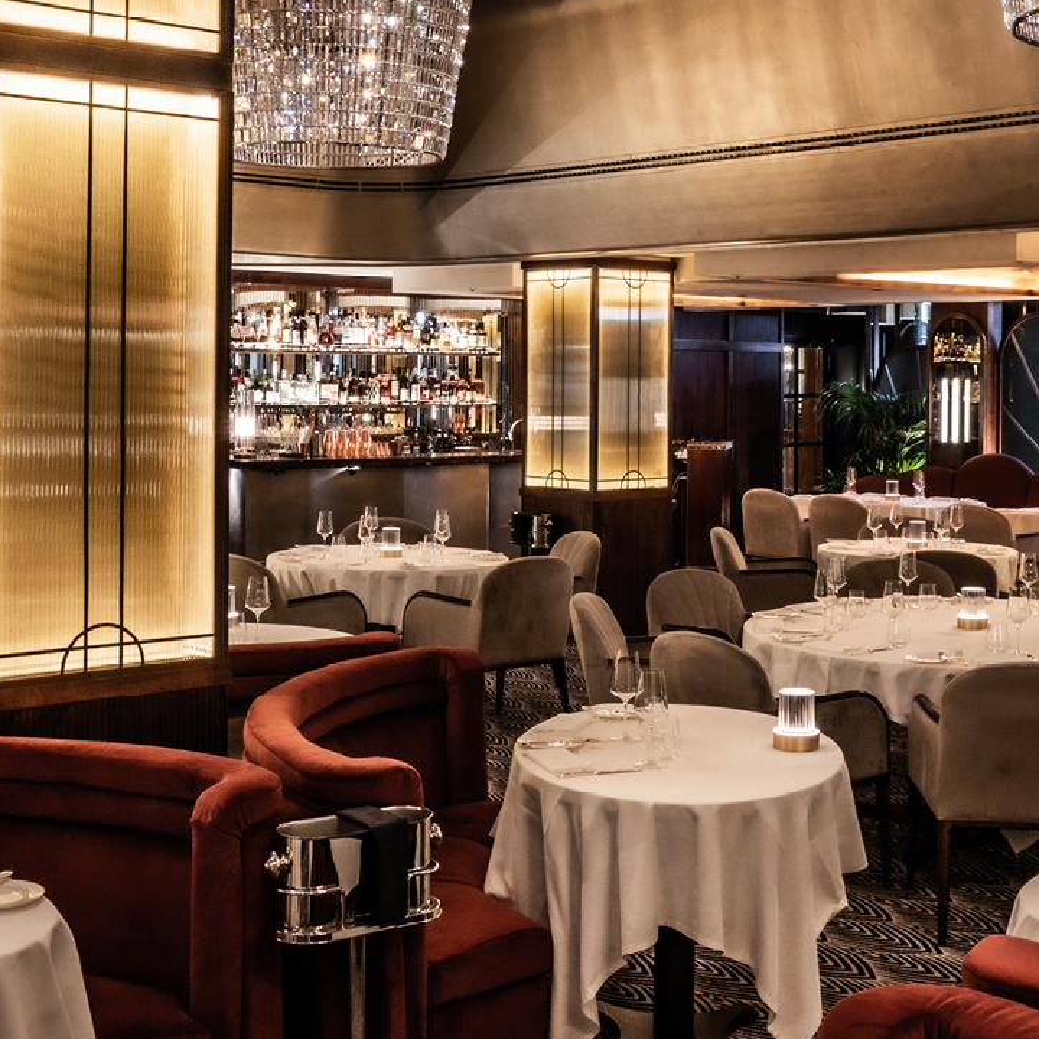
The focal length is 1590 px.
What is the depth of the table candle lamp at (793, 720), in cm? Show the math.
Endpoints: (796, 687), (796, 752)
Actual size ≈ 19.1 cm
Size in pixels = 752 - 687 = 65 px
Distance from the camera = focal length × actual size / size in pixels = 1590 × 19.1 / 65 = 467.2 cm
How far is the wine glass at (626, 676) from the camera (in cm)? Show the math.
Endpoints: (628, 652), (624, 704)
Actual size ≈ 14.9 cm
Size in pixels = √((628 - 624)² + (704 - 652)²) = 52 px
Distance from the camera = focal length × actual size / size in pixels = 1590 × 14.9 / 52 = 455.6 cm
